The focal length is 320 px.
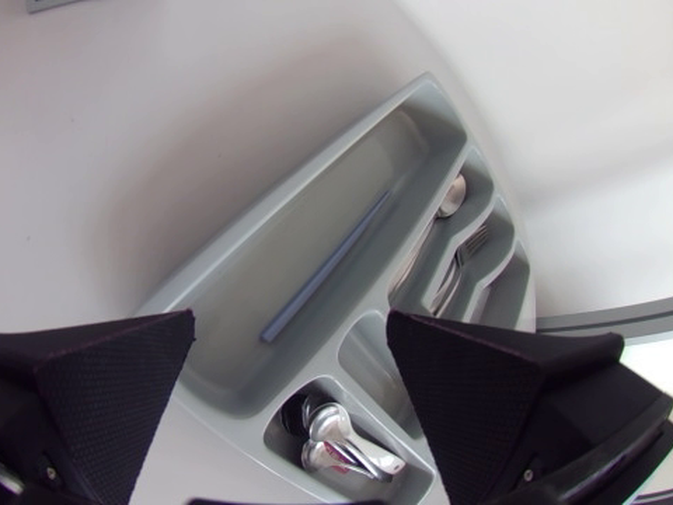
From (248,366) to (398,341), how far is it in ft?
0.41

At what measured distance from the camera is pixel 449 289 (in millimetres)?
317

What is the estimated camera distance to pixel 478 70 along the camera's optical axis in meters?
0.47

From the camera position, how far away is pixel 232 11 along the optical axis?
0.22 m

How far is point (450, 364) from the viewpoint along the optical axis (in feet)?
0.23

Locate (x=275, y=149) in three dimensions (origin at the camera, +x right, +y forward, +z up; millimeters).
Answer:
(-45, 227, 77)

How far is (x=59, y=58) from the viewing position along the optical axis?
12.7 cm

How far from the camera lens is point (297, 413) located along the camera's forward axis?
185mm

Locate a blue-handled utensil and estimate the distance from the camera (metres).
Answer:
(328,267), 0.233 metres

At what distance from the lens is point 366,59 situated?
12.84 inches

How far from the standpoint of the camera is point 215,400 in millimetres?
152

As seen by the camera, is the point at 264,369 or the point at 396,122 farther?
the point at 396,122

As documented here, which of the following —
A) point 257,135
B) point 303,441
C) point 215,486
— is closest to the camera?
point 215,486

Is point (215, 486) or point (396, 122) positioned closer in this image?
point (215, 486)

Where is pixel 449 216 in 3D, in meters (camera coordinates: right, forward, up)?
(0.125, 0.335, 0.038)

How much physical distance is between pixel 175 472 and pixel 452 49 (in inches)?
26.62

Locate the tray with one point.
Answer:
[209,286]

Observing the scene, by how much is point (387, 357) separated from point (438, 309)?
0.333ft

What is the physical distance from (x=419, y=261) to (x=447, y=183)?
0.08 meters
